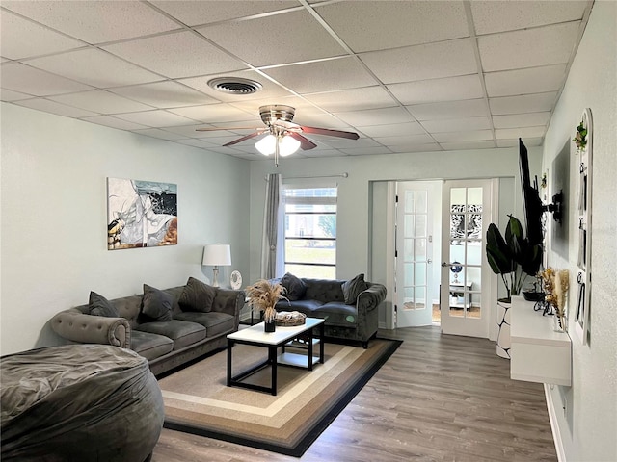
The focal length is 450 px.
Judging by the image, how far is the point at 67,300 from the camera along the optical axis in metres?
4.31

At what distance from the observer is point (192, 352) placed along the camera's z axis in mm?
4859

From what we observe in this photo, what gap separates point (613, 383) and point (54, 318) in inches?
167

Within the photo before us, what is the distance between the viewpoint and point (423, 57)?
2639 mm

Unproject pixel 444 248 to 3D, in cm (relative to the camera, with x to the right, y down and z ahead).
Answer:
(194, 25, 637)

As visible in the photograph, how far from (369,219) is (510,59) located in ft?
13.6

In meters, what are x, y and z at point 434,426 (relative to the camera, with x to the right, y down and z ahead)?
(0.97, 1.51, 3.46)

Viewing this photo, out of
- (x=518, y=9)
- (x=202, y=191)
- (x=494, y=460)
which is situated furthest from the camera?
(x=202, y=191)

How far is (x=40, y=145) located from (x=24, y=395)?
2.41 metres

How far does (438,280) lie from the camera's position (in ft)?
28.0

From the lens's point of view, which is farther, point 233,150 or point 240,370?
point 233,150

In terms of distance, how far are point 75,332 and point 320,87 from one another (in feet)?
9.69

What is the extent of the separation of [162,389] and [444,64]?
141 inches

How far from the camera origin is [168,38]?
7.87 feet

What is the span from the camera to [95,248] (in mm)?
4598

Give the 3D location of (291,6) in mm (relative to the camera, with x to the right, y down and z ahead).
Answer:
(-76, -1021, 2035)

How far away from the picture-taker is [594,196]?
1.85 metres

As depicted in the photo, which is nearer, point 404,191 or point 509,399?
point 509,399

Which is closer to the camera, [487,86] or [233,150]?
[487,86]

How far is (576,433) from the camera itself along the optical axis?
2.26 meters

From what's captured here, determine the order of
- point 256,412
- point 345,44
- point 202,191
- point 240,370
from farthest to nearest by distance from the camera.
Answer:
point 202,191, point 240,370, point 256,412, point 345,44

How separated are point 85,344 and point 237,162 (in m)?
3.90

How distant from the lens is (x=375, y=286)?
6.08 m
